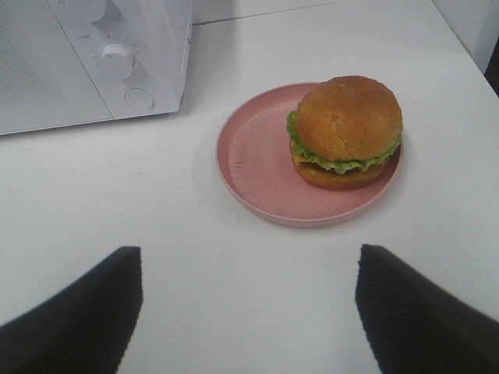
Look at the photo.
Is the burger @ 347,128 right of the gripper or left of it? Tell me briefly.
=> Right for the burger @ 347,128.
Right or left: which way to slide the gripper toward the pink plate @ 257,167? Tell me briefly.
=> right
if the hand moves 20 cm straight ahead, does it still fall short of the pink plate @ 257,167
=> yep
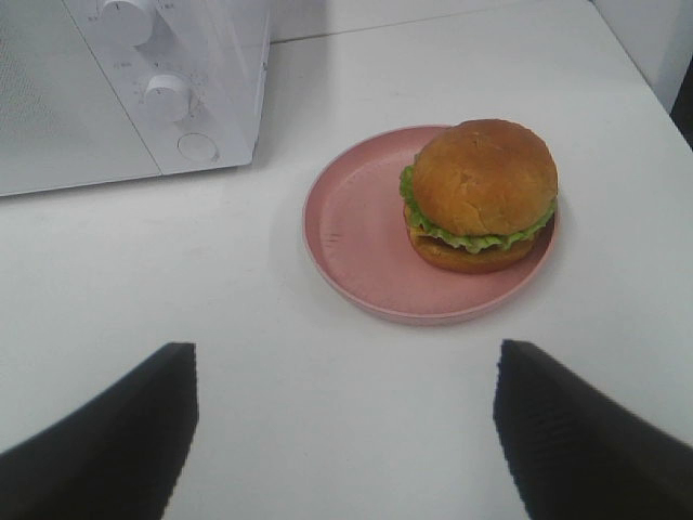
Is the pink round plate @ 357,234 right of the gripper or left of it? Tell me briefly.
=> Right for the pink round plate @ 357,234.
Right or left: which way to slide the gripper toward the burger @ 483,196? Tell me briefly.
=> right
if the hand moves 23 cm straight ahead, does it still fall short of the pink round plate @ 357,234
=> yep
